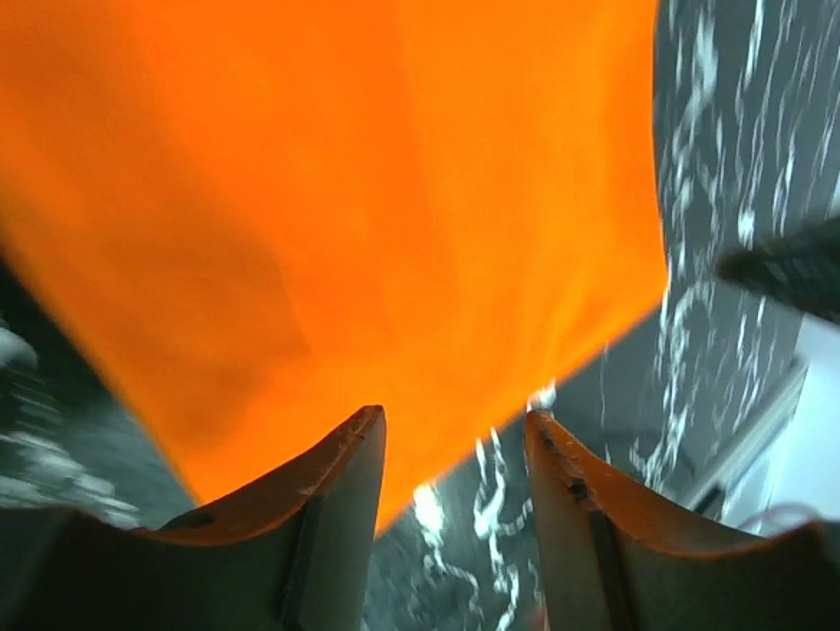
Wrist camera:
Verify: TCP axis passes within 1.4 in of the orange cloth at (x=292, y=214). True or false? false
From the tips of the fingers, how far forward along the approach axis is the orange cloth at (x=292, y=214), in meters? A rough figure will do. 0.04 m
